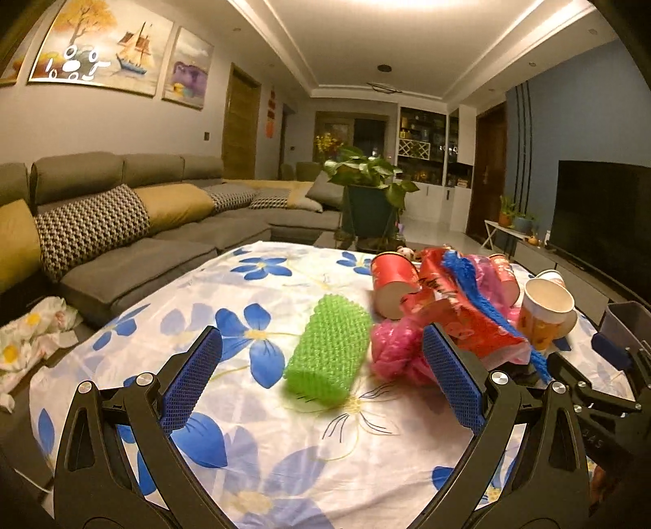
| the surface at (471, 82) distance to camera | 2582 mm |
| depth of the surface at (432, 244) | 2950 mm |
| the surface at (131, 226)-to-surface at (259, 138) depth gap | 2411 mm |
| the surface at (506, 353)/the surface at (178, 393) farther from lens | The surface at (506, 353) |
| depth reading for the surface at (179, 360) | 75 mm |
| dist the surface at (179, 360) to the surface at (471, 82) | 4427 mm |
